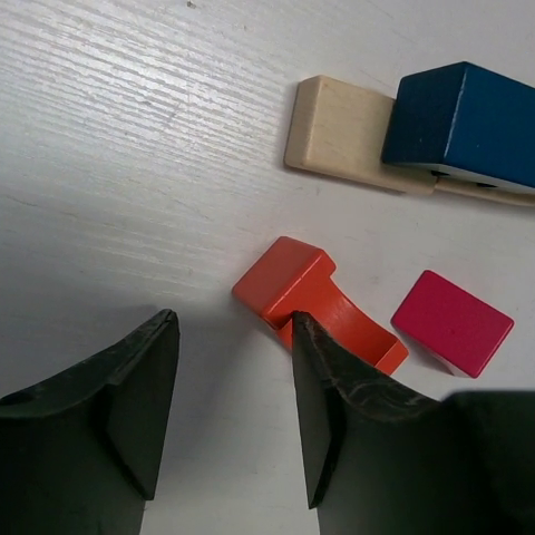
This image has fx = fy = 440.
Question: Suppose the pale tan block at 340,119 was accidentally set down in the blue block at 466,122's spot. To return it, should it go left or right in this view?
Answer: Left.

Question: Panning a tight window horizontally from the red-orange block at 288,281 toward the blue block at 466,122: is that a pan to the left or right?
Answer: Right.

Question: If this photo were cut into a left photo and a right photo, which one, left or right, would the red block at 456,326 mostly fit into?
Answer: Right.

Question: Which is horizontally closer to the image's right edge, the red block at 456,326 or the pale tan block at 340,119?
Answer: The red block.

